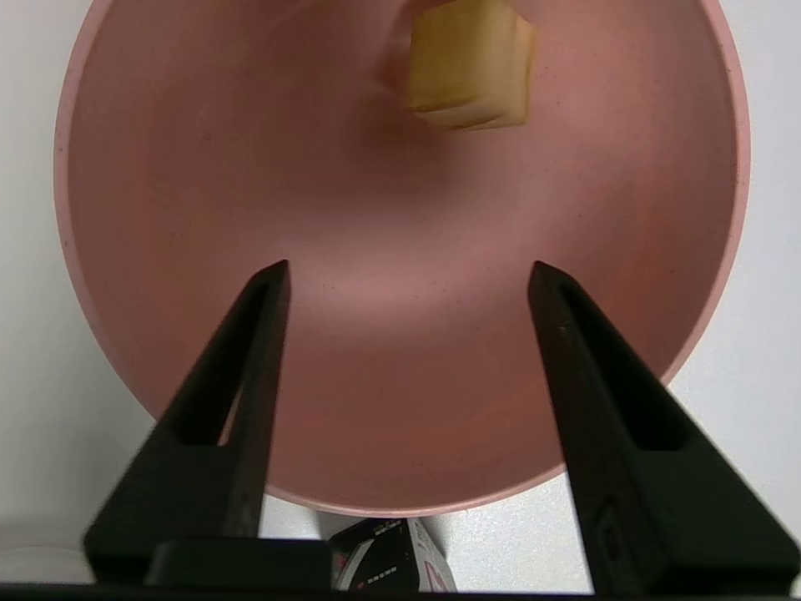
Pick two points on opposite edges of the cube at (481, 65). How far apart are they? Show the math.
True span ≈ 3.2 cm
Endpoints: (408, 65), (531, 65)
Span in the image = 531 - 408 = 123 px
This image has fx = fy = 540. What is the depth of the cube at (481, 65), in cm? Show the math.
Depth = focal length · true span / span in the image = 540 · 3.2 / 123 = 14.0 cm
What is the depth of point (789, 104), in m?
0.19
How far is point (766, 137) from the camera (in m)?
0.20
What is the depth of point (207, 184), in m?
0.16
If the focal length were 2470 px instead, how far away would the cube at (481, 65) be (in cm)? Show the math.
Depth = focal length · true span / span in the image = 2470 · 3.2 / 123 = 64.3 cm
